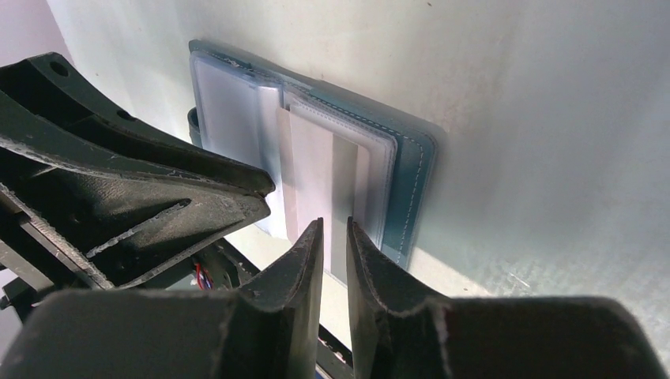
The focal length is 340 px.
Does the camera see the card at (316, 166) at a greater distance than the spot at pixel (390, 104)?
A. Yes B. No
A
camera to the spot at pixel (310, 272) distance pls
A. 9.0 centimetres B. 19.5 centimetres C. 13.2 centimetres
A
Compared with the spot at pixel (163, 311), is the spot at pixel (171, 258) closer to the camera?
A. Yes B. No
B
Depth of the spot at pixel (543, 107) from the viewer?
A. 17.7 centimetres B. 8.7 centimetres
B
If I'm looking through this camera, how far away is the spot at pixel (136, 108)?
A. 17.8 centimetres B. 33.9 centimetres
B
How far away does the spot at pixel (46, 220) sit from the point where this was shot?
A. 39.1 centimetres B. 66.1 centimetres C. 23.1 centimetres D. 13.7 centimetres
D
